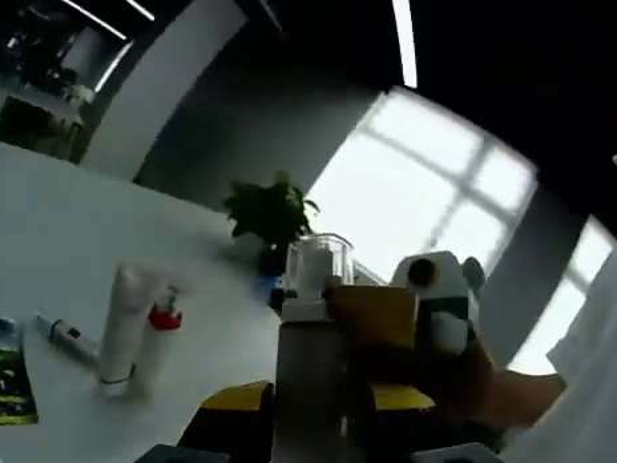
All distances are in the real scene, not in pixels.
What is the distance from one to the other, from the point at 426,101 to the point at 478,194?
1024mm

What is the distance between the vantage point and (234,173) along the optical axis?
2.78 m

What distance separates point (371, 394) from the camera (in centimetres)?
8.7

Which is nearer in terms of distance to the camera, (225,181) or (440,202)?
(440,202)

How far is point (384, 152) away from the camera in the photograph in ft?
7.87

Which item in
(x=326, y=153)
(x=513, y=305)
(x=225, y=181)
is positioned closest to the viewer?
(x=513, y=305)

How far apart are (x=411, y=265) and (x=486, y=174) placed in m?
2.41

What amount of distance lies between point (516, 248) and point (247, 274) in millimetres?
2091

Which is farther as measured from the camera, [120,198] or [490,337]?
[490,337]

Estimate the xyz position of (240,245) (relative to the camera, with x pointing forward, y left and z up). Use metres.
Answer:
(1.126, 0.279, -0.054)

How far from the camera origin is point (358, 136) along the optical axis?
2.50 meters

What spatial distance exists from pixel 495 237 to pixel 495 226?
0.295 ft

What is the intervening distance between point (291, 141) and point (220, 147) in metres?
0.82

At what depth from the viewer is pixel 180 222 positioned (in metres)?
1.02

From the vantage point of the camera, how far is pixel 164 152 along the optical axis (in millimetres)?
3066

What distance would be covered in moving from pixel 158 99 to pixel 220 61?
50.58 inches

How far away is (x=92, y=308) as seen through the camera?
0.34 meters

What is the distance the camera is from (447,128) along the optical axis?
2.25 m

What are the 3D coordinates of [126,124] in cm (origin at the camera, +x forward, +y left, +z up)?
(214.8, 171.6, 107.8)

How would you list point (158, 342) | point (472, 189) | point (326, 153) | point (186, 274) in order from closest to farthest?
1. point (158, 342)
2. point (186, 274)
3. point (472, 189)
4. point (326, 153)

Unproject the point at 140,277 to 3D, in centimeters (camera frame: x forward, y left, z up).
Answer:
(22.0, 15.3, -3.8)

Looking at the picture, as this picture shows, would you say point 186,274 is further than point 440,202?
No

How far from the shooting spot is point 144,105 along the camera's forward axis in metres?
2.18
